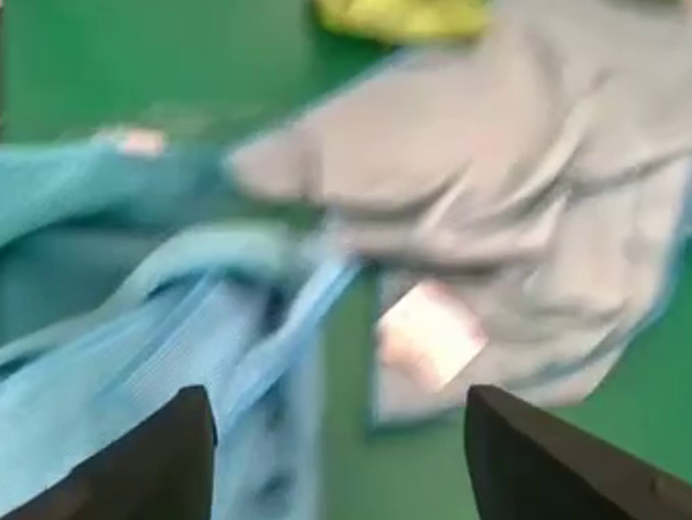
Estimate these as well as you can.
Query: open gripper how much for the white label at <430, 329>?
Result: 5.0 centimetres
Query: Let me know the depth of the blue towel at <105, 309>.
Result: 29.8 centimetres
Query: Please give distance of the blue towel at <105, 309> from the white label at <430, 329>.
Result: 17.5 centimetres
